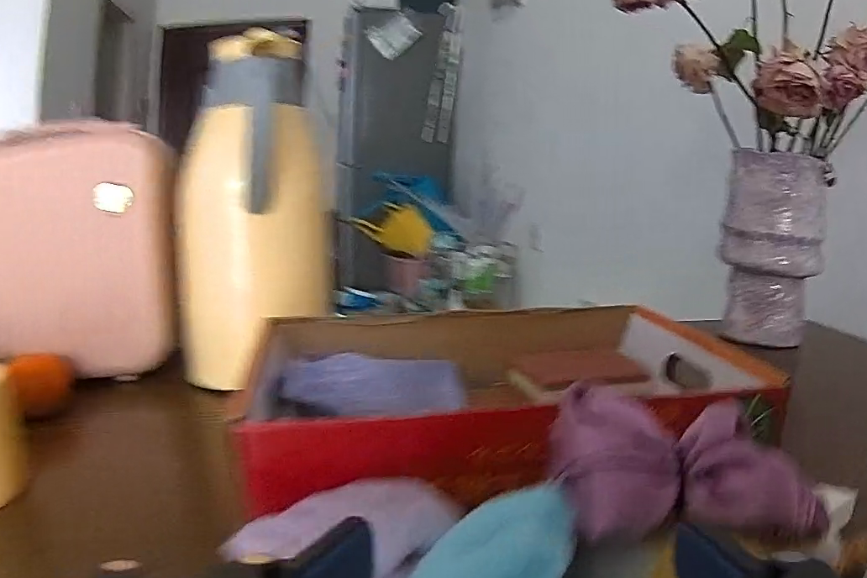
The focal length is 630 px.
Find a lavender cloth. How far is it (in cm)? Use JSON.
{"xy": [625, 475], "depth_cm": 22.1}
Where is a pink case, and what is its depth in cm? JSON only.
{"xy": [37, 240], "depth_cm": 41.6}
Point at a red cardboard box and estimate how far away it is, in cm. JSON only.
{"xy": [490, 449], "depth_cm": 31.2}
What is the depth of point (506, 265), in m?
2.15
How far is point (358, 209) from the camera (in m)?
2.87
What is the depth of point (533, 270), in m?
2.05
